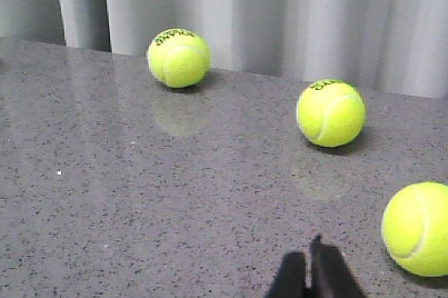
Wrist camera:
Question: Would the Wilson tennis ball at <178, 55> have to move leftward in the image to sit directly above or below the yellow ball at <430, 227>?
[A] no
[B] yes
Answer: A

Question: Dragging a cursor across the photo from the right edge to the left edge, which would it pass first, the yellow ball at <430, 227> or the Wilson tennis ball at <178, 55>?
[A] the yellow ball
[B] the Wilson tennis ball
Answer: A

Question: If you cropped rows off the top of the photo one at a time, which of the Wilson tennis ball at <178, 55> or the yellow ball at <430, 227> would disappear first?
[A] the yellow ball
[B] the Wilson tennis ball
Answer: B

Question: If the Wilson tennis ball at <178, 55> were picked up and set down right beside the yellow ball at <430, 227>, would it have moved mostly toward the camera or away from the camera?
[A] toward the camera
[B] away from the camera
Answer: A

